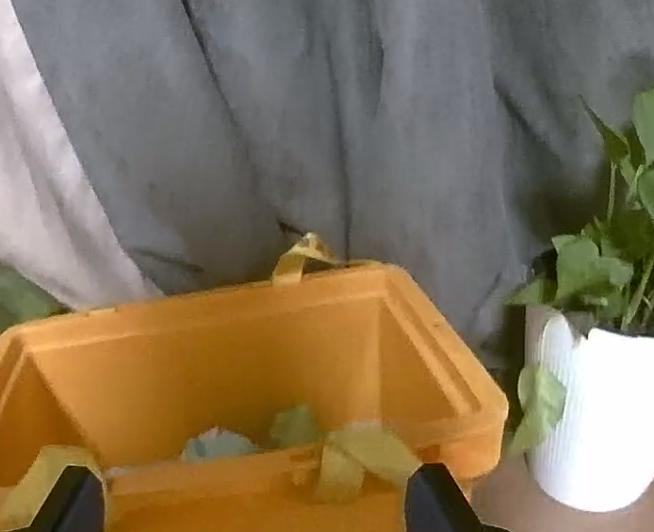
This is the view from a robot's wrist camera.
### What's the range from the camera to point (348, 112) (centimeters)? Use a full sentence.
By my estimate, point (348, 112) is 40.2cm from the camera.

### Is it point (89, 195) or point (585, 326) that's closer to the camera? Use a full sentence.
Between point (585, 326) and point (89, 195), the nearer to the camera turns out to be point (585, 326).

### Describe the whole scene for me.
An open orange bin stands in front of grey fabric, with a few pale blue and green things partly visible inside it. A leafy green plant in a white pot is to its right, and paler fabric hangs at the left. Two dark gripper fingers with yellowish pieces near them reach in from the bottom edge.

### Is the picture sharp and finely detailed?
No, it is rather soft and lacks fine detail.

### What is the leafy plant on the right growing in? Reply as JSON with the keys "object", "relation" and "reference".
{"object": "leafy plant", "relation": "in", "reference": "white pot"}

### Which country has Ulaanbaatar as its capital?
Mongolia

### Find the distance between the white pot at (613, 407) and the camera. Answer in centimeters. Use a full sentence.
The camera is separated from the white pot at (613, 407) by 30.7cm.

